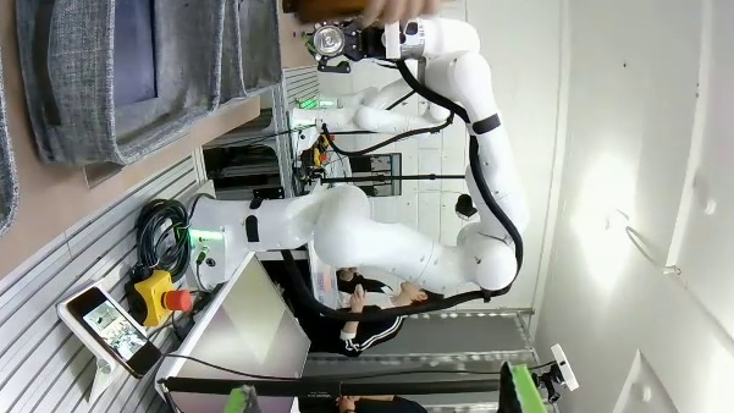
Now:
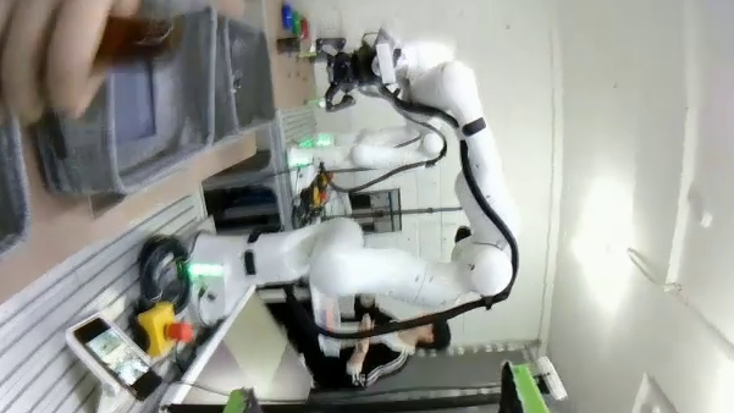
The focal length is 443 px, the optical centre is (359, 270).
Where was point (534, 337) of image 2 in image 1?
[527, 306]
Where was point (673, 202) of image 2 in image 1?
[678, 185]
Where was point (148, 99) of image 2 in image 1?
[150, 59]
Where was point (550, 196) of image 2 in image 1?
[552, 168]
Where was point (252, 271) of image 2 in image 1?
[254, 238]
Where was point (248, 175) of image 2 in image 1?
[248, 134]
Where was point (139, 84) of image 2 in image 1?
[141, 42]
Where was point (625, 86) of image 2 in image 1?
[637, 65]
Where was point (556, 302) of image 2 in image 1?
[552, 275]
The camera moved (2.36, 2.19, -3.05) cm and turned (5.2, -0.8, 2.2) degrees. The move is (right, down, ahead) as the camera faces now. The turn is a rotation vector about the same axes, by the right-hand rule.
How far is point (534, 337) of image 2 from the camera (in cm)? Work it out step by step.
In image 1: (527, 306)
Lens distortion: too large to triangulate
Depth: about 388.7 cm
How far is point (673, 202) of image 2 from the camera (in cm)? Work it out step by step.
In image 1: (678, 185)
Lens distortion: too large to triangulate
Depth: about 181.5 cm
